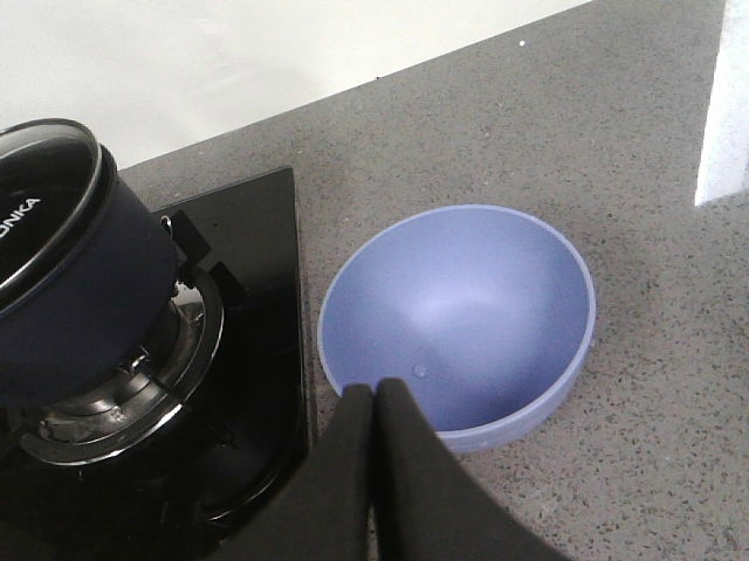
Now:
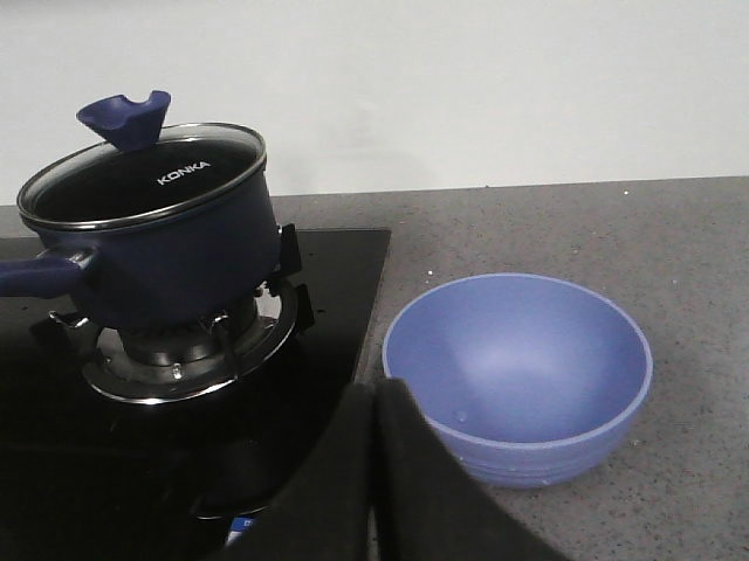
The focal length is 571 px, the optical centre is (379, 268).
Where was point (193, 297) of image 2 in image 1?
[99, 353]
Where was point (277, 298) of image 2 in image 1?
[196, 290]
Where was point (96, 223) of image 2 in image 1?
out of view
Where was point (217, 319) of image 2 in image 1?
[135, 363]
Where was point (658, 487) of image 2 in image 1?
[624, 387]
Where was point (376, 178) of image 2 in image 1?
[256, 105]
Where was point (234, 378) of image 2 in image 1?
[179, 405]
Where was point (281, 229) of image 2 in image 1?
[170, 221]
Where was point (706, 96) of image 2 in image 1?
out of view
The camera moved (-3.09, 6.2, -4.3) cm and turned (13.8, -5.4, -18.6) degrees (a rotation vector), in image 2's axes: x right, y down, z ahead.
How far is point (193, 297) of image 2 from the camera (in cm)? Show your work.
Same point in image 1: (99, 353)
Lens distortion: small
With the camera's turn undone = (99, 353) rotated by (-13.8, 5.4, 18.6) degrees = (117, 403)
Parallax in y = 403 − 297 = 106 px
Pixels from centre = 403 − 268 = 135 px
Depth = (focal length × move down − pixels from centre × move ahead) / parallax = (571 × 6.2 − 135 × (-4.3)) / 106 = (3540.2 − (-580.5)) / 106 = 4120.7 / 106 = 38.9 cm
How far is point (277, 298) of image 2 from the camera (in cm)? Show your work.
Same point in image 1: (196, 290)
Lens distortion: small
With the camera's turn undone = (196, 290) rotated by (-13.8, 5.4, 18.6) degrees = (229, 375)
Parallax in y = 375 − 298 = 77 px
Pixels from centre = 375 − 268 = 107 px
Depth = (focal length × move down − pixels from centre × move ahead) / parallax = (571 × 6.2 − 107 × (-4.3)) / 77 = (3540.2 − (-460.1)) / 77 = 4000.3 / 77 = 52.0 cm
